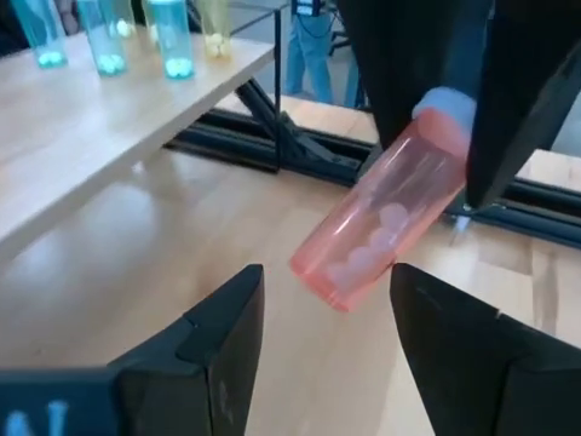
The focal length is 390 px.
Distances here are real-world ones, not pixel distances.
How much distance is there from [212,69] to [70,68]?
0.379 feet

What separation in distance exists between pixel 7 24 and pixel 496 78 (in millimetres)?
675

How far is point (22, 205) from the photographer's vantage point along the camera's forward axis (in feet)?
0.607

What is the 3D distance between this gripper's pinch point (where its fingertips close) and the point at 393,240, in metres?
0.020

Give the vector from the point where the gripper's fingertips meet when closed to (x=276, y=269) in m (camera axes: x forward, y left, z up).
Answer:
(0.241, 0.025, -0.028)

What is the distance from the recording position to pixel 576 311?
316 millimetres

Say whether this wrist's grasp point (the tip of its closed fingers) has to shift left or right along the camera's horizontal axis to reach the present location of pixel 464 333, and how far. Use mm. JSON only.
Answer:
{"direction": "right", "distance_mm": 19}

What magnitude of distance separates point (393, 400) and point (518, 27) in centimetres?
25.0

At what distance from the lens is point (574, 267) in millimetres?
353

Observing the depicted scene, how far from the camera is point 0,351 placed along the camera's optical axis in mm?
286

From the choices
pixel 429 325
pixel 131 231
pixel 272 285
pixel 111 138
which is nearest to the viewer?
pixel 429 325

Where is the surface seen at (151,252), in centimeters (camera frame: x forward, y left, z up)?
(36.5, 12.8, -3.2)

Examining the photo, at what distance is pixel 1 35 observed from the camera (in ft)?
1.791

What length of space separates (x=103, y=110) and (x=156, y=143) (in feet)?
0.165

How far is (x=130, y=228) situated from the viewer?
0.390 metres

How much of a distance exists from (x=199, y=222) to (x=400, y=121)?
314 millimetres

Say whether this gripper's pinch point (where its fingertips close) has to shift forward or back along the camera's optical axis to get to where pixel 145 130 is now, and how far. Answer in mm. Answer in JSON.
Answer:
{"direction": "forward", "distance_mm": 136}

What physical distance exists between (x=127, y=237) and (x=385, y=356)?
0.849 feet

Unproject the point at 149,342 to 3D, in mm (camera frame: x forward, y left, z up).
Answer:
(64, 23, -20)

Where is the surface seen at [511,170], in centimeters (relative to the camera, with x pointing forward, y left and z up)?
(9.3, -5.4, 1.2)

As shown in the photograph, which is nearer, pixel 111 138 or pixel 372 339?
pixel 111 138

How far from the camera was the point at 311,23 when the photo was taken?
1786 mm

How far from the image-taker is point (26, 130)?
244 mm

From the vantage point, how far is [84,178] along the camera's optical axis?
0.204m

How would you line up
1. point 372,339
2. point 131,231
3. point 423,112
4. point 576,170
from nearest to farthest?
point 423,112 < point 372,339 < point 131,231 < point 576,170

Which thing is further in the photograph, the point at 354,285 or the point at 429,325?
the point at 354,285
